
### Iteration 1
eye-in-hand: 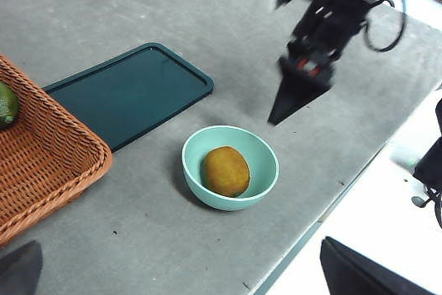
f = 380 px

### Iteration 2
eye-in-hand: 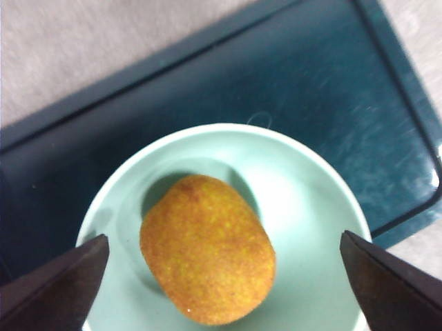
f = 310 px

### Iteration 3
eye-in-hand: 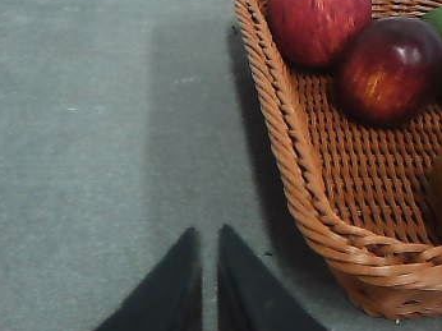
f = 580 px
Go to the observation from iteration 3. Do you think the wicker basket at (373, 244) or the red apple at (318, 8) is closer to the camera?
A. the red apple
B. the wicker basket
B

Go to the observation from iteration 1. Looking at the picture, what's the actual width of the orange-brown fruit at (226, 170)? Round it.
2 inches

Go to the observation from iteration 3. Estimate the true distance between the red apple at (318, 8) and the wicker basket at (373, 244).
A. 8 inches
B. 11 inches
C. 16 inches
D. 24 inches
A

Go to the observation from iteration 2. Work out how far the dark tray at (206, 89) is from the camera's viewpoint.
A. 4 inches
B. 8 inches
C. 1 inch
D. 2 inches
B

